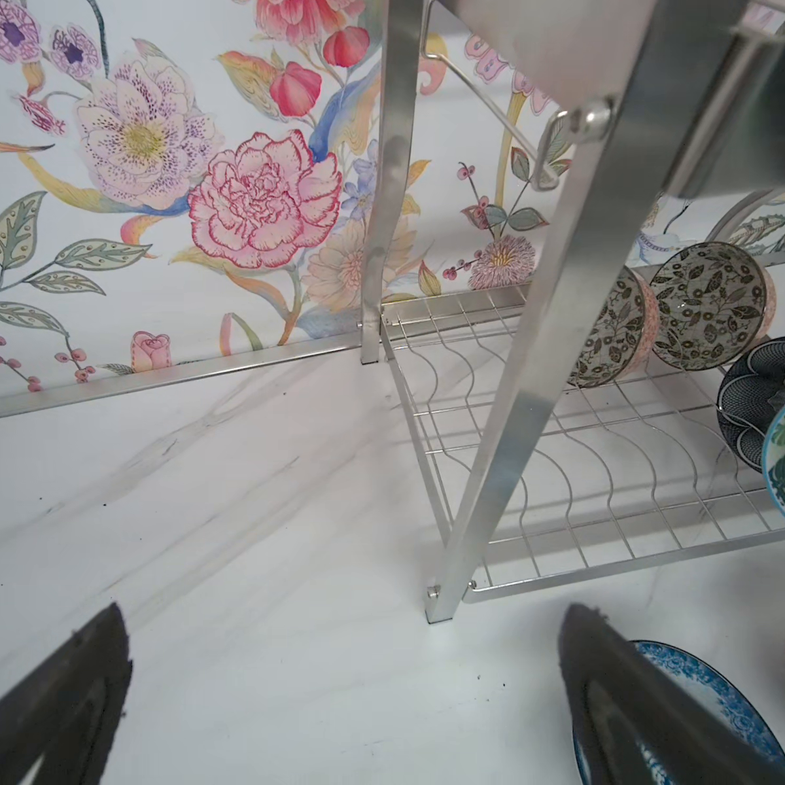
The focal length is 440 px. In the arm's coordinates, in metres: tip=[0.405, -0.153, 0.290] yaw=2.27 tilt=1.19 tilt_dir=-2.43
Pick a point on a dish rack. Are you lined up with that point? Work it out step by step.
Dish rack: pixel (597, 481)
Spot straight below the gripper: (354, 747)
Offset right in the picture ≈ 0.235 m
Offset up in the picture ≈ 0.184 m
Picture right, in the arm's axes = (cos(yaw), sin(yaw)) = (cos(2.27), sin(2.27)) = (-0.644, 0.765)
Picture up, in the arm's axes = (-sin(yaw), cos(yaw)) = (-0.765, -0.644)
Move = offset right * picture right + offset up * picture up = 0.235 * (-0.644, 0.765) + 0.184 * (-0.765, -0.644) = (-0.292, 0.061) m
Goal = tip + move = (0.405, -0.153) + (-0.292, 0.061) = (0.113, -0.092) m
Distance to move = sqrt((-0.292)^2 + 0.061^2) = 0.298 m
Lined up (within 0.02 m)? 0.298 >= 0.02, so no
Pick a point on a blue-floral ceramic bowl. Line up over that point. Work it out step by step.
Blue-floral ceramic bowl: pixel (702, 682)
Spot straight below the gripper: (354, 747)
Offset right in the picture ≈ 0.223 m
Offset up in the picture ≈ 0.024 m
Picture right, in the arm's axes = (cos(yaw), sin(yaw)) = (cos(2.27), sin(2.27)) = (-0.644, 0.765)
Picture up, in the arm's axes = (-sin(yaw), cos(yaw)) = (-0.765, -0.644)
Move = offset right * picture right + offset up * picture up = 0.223 * (-0.644, 0.765) + 0.024 * (-0.765, -0.644) = (-0.162, 0.155) m
Goal = tip + move = (0.405, -0.153) + (-0.162, 0.155) = (0.243, 0.002) m
Distance to move = sqrt((-0.162)^2 + 0.155^2) = 0.224 m
Lined up already (within 0.02 m)? 0.224 >= 0.02, so no
